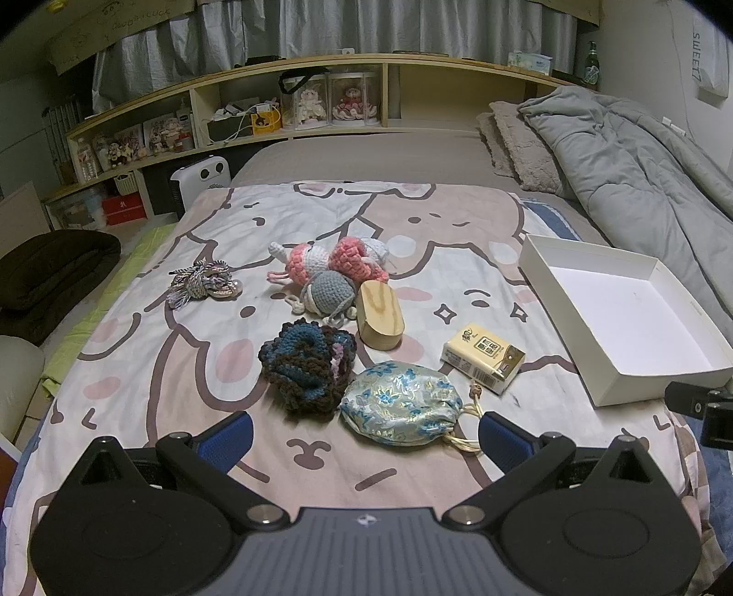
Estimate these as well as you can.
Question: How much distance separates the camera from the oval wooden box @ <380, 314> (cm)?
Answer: 36.8cm

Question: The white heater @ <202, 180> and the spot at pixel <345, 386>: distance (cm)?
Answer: 107.1cm

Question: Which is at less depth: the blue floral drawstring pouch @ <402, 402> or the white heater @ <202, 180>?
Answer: The blue floral drawstring pouch

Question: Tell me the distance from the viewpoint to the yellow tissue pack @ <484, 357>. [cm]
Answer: 32.4cm

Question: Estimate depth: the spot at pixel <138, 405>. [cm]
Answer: 27.7cm

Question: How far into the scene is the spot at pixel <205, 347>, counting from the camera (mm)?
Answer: 348mm

